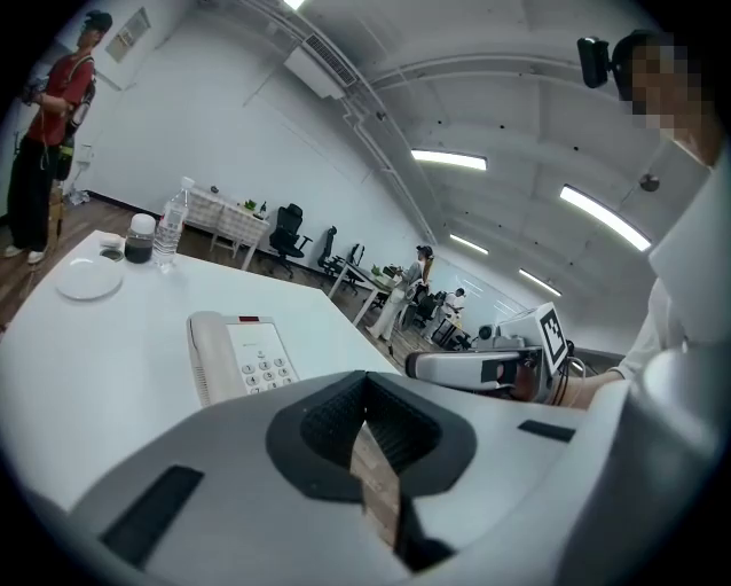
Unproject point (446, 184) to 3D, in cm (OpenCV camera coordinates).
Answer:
(191.1, -257.1, 347.6)

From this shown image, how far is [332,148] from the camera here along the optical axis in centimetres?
262.7

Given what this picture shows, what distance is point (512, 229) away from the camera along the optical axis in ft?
10.819

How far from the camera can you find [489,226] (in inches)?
152.86

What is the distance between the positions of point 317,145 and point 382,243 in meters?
2.858

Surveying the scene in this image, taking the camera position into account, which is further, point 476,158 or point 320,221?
point 320,221

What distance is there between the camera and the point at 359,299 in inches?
161.79

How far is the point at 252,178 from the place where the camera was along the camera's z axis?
83.54 inches

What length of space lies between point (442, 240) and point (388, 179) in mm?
2965

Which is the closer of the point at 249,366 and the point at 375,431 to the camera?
the point at 375,431

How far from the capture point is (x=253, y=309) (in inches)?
16.59

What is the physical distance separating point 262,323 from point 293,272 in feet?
9.749

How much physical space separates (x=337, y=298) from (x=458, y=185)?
366.2cm

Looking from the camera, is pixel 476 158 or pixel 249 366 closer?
pixel 249 366

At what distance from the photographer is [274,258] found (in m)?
2.961

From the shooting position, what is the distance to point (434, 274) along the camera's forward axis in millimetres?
5345

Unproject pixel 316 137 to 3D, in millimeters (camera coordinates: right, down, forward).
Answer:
(-851, -2720, 2346)
